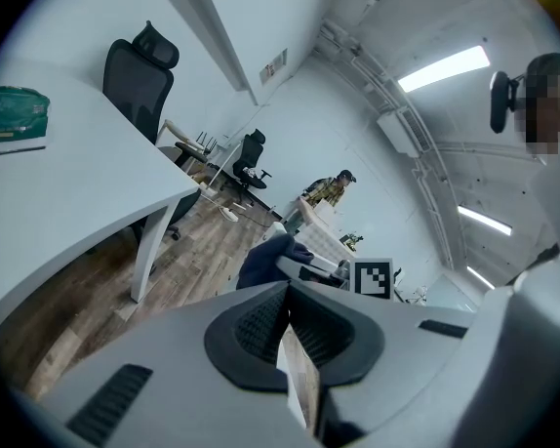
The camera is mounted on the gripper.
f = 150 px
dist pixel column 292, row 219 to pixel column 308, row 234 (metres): 0.97
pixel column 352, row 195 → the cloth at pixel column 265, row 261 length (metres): 3.08
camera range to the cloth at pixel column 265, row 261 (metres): 0.25
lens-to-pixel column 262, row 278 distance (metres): 0.25
